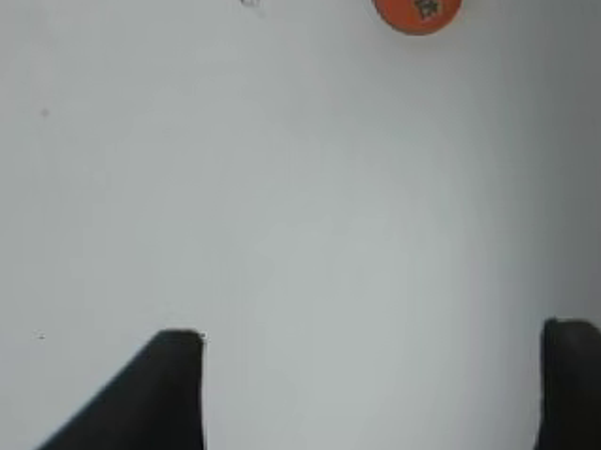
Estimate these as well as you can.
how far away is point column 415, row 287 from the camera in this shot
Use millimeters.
Around 314 millimeters.
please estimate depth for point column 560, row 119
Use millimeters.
295 millimeters from the camera.
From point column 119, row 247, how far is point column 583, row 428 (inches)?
About 10 inches apart.
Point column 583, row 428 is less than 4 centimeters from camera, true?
no
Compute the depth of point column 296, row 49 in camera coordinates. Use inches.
It's 12 inches away.
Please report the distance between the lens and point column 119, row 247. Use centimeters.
Estimated at 33 centimeters.
